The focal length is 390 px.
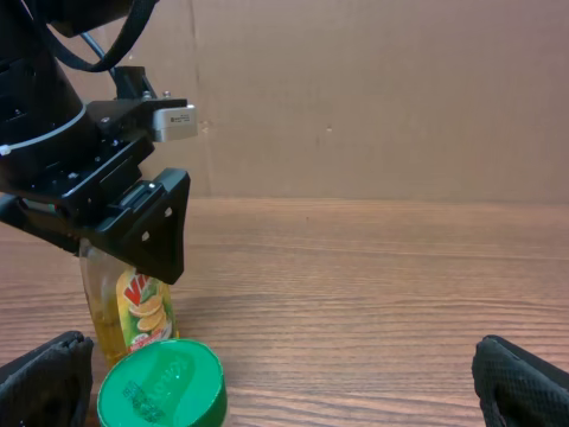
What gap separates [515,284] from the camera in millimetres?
419

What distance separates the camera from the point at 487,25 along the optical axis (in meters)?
0.50

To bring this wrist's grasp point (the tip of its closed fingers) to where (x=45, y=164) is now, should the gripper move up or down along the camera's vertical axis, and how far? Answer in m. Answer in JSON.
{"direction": "up", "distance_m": 0.061}

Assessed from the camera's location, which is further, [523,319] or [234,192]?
[234,192]

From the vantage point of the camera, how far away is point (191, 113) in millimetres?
286

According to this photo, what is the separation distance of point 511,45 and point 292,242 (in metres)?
0.40

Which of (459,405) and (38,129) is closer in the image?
(38,129)

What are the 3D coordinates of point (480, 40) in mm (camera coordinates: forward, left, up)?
(507, -264, 232)

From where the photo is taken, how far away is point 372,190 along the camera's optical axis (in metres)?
0.62

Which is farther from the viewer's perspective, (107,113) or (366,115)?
(366,115)

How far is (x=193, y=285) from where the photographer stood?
0.43m

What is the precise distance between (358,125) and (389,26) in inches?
5.44

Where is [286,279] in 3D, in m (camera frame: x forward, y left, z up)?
(0.435, -0.002, -0.074)

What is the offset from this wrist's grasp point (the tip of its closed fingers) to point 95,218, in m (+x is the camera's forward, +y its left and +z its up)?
(0.113, 0.103, 0.032)

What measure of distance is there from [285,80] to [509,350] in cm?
52.8

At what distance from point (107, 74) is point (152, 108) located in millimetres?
390

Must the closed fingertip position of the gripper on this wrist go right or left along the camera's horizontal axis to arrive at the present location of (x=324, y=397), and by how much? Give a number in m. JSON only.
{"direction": "right", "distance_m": 0.029}

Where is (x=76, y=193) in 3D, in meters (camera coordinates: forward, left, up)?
(0.196, 0.106, 0.010)

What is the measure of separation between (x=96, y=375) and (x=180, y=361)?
5.60 inches

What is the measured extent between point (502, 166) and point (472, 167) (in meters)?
0.04

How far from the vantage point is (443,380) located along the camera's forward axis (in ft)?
1.00

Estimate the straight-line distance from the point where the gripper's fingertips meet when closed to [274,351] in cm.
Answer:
25.9

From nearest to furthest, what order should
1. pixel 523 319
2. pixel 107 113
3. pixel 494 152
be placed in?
pixel 107 113 → pixel 523 319 → pixel 494 152

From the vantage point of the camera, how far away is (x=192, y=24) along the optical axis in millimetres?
534

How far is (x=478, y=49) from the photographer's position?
0.51 metres

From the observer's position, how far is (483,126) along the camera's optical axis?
55.8 cm

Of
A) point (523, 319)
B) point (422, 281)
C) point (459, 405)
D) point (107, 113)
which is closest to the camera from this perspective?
point (107, 113)
